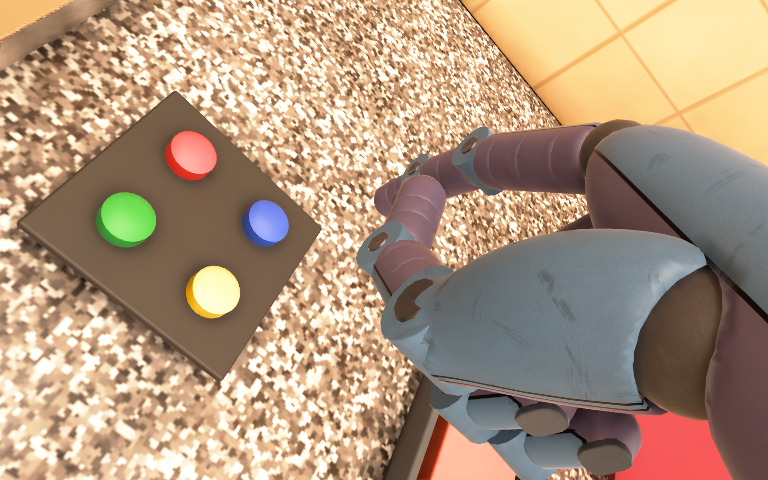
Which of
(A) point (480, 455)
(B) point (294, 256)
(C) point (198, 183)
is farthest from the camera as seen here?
(A) point (480, 455)

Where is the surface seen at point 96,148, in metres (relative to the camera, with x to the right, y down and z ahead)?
(-0.165, -0.052, 0.337)

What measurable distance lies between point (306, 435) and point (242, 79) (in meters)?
0.251

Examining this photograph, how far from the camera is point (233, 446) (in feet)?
1.077

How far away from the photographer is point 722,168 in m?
0.095

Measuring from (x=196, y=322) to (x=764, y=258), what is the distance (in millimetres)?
294

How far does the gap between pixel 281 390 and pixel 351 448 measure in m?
0.062

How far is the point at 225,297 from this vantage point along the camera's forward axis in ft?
1.065

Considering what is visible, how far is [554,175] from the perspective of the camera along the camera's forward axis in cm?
14.3

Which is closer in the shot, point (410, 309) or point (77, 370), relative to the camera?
point (410, 309)

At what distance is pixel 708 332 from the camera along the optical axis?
0.077m

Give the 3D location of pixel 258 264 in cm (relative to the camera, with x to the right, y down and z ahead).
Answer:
(-7.7, 1.5, 36.2)

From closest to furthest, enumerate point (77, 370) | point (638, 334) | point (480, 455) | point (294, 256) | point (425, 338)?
point (638, 334) < point (425, 338) < point (77, 370) < point (294, 256) < point (480, 455)

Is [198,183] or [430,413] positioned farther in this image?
[430,413]

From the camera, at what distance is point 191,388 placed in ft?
1.065

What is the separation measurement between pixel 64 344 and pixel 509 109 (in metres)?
0.522

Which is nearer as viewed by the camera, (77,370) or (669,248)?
(669,248)

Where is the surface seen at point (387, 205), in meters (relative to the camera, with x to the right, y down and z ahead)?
(0.001, -0.013, 0.222)

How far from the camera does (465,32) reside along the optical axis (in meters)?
0.664

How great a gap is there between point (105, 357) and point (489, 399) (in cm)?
23.9

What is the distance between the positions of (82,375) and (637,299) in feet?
0.938

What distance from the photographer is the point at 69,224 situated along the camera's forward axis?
0.298 m

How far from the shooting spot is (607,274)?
0.282ft
